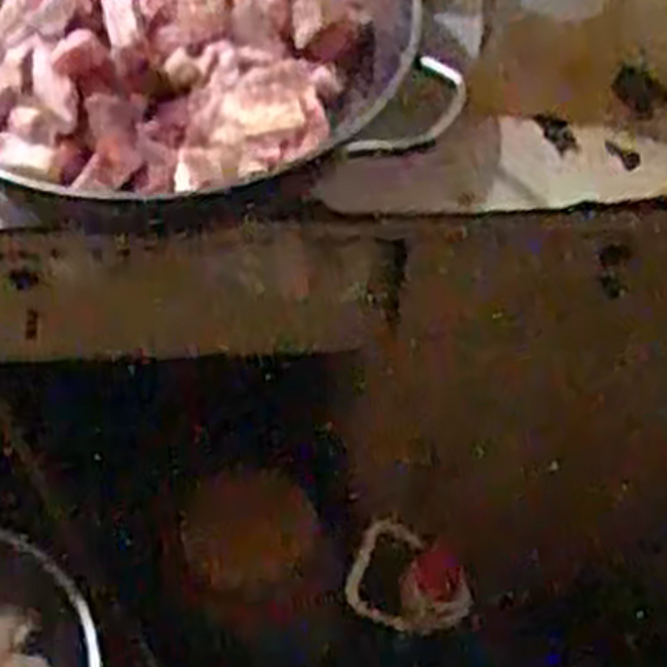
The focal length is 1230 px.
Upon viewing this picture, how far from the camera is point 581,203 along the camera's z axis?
0.796 metres

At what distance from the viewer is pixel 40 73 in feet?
2.441

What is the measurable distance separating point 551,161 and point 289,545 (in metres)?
0.403

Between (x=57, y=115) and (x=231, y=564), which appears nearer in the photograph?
(x=57, y=115)

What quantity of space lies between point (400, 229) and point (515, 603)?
1.287 ft

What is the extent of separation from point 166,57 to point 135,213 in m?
0.102

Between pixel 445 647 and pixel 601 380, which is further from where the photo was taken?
pixel 445 647

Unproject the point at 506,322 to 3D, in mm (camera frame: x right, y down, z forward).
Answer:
(123, -8, 888)

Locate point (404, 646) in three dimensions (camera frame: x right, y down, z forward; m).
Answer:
(0.061, 0.270, 1.062)

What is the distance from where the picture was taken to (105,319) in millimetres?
844

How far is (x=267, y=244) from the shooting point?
77.7 cm

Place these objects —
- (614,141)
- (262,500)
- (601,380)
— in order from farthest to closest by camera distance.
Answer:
(262,500)
(601,380)
(614,141)

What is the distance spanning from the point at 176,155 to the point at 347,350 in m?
0.227

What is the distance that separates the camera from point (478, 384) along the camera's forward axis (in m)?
0.943

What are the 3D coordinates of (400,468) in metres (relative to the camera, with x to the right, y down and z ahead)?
(0.054, 0.109, 0.998)

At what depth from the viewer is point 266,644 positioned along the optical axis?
1.079 metres

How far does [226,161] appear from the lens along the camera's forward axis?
0.755 metres

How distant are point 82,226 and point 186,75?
0.114 m

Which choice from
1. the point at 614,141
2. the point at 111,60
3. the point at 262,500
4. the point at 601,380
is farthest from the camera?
the point at 262,500

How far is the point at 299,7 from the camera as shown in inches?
31.61

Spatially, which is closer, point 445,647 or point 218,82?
point 218,82

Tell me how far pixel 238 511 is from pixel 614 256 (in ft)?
1.270

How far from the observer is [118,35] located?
0.763 meters
